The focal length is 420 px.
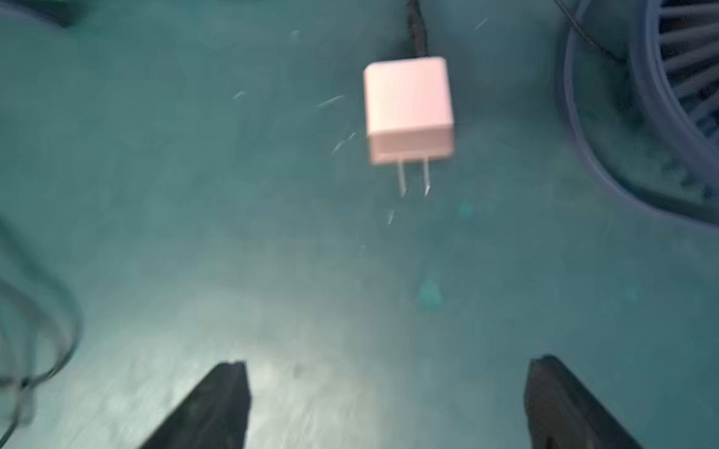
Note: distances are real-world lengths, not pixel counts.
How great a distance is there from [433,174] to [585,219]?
8.6 centimetres

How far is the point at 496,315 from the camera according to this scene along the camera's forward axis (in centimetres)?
23.0

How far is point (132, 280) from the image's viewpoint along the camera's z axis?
0.231 meters

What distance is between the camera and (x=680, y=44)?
0.492 feet

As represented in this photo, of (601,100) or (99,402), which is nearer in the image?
(601,100)

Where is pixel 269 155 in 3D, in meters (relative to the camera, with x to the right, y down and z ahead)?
(-0.048, -0.036, 0.224)

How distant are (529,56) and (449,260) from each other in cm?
11.3

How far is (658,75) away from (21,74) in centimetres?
30.5

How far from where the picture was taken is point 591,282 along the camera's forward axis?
0.227 meters

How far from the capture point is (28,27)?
0.219m

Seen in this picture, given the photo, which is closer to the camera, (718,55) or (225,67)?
(718,55)

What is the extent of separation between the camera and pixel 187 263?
0.230 metres

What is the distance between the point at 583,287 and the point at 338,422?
146mm

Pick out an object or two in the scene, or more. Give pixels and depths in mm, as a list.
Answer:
- loose pink plug (408, 111): 197 mm

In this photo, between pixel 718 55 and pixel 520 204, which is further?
pixel 520 204

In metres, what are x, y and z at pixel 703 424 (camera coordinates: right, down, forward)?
(0.184, 0.097, 0.233)

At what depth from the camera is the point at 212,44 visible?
0.219 meters

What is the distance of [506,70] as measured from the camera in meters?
0.217
